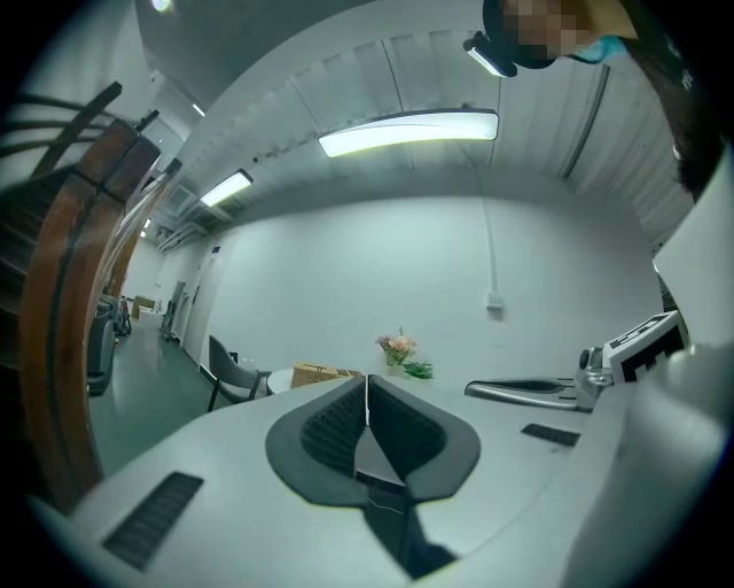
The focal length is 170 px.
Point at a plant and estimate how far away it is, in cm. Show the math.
Pixel: (419, 370)
Endpoints: (403, 368), (432, 371)
Size in pixels = √((432 − 403)² + (371 − 368)²) = 29 px
True size ≈ 15.9 cm
Distance = focal length × true size ÷ size in pixels = 170 × 15.9 ÷ 29 = 93.2 cm
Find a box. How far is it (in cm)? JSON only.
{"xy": [325, 373], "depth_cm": 65.6}
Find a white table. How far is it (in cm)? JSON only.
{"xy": [275, 381], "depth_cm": 66.1}
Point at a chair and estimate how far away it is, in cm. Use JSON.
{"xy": [229, 373], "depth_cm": 90.0}
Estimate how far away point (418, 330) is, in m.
1.082
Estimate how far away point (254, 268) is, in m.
1.879
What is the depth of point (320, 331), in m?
1.317
